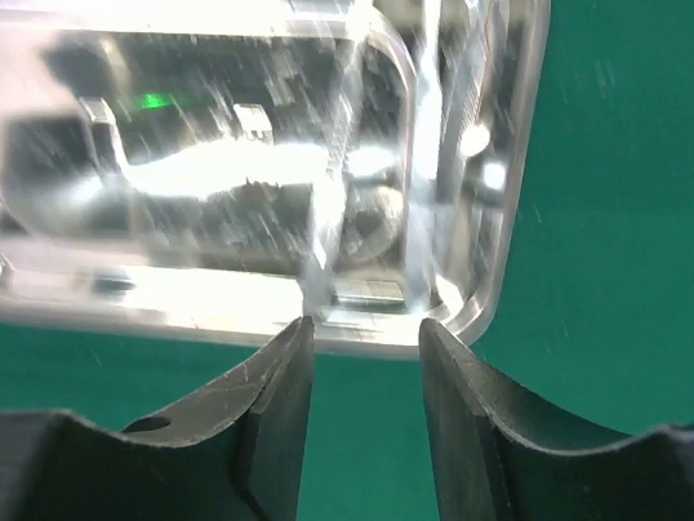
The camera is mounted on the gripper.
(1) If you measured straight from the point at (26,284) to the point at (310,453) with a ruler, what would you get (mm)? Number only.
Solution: 160
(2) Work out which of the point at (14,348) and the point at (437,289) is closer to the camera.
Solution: point at (437,289)
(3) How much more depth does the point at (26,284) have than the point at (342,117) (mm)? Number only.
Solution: 55
